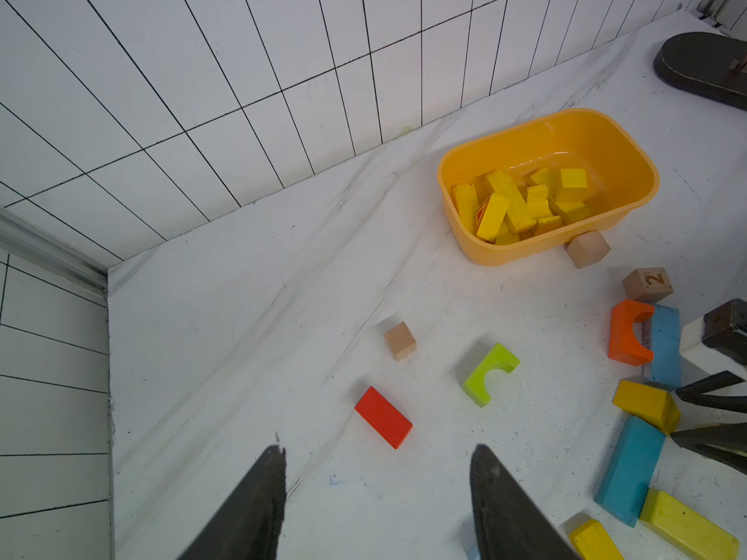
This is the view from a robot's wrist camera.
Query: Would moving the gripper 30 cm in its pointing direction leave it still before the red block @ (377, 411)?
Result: no
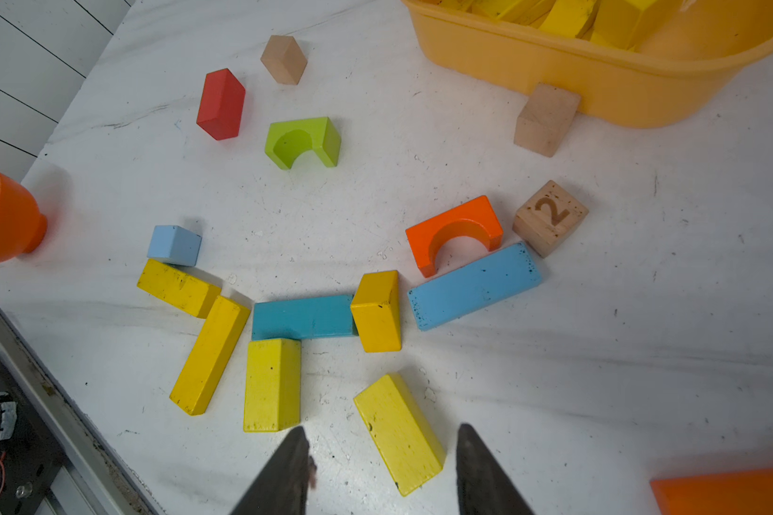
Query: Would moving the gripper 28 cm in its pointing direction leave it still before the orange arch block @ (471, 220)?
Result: no
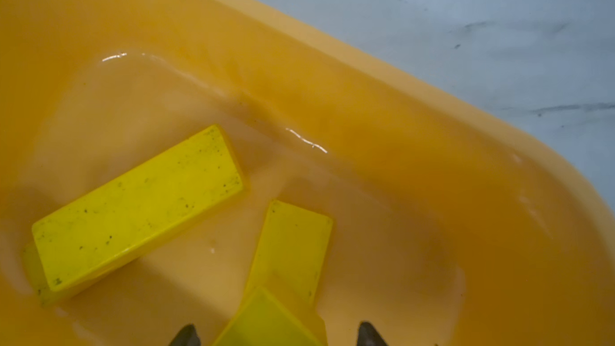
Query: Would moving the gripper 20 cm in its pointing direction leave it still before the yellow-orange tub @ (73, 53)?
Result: no
